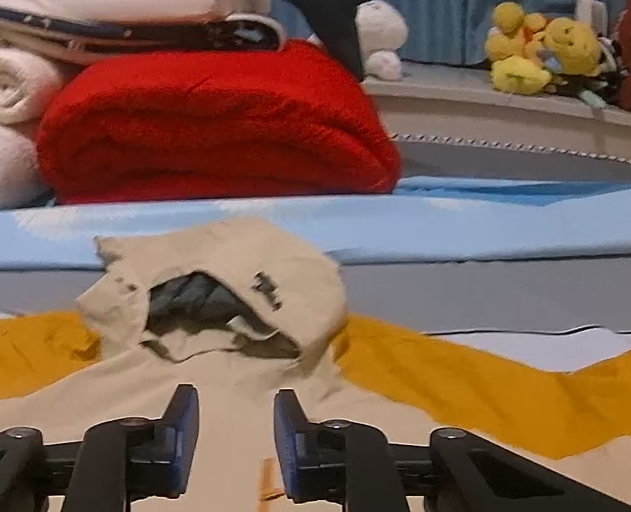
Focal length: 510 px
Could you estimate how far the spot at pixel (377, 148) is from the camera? 789 millimetres
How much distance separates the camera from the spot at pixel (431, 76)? 1379 millimetres
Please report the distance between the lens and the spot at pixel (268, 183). 790 millimetres
